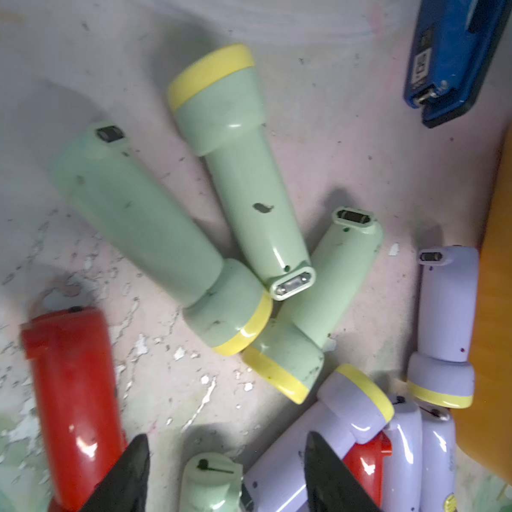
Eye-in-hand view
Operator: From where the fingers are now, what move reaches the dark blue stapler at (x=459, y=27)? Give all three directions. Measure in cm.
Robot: Shift 15.8 cm right, 14.0 cm up and 18.3 cm forward.
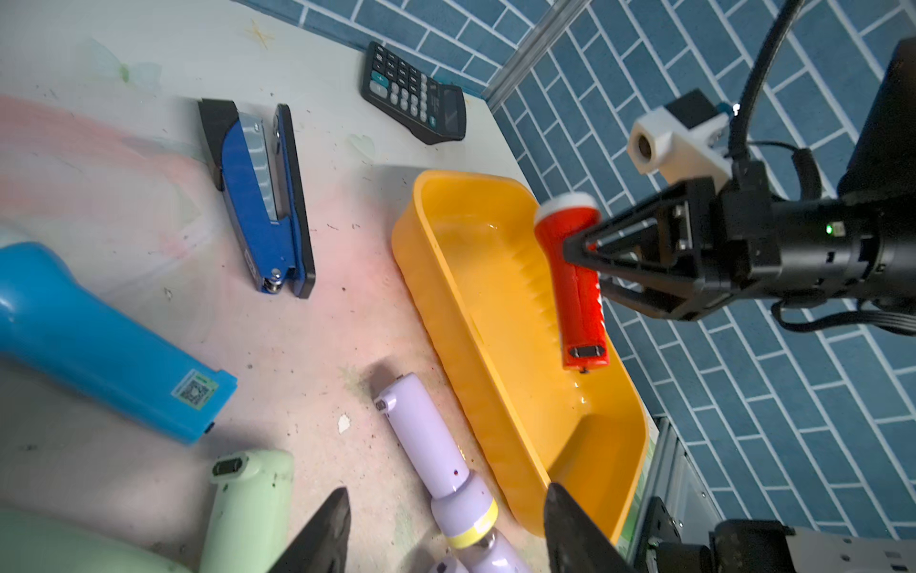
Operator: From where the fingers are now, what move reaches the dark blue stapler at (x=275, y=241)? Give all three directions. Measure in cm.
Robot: Shift 12.0 cm left, 2.5 cm up and 15.6 cm forward.
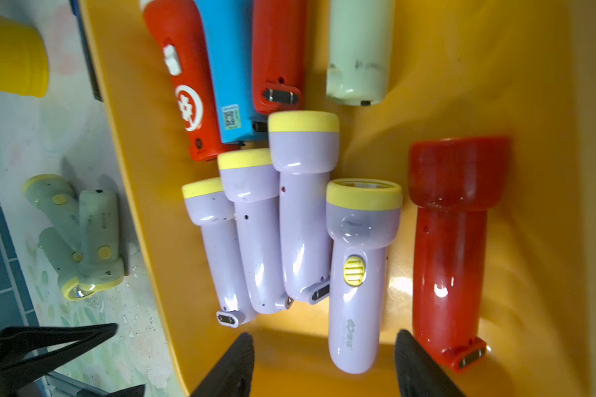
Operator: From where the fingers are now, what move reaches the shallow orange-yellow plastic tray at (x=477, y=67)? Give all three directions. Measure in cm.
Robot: Shift 9.0 cm right, 9.7 cm up and 9.0 cm forward.
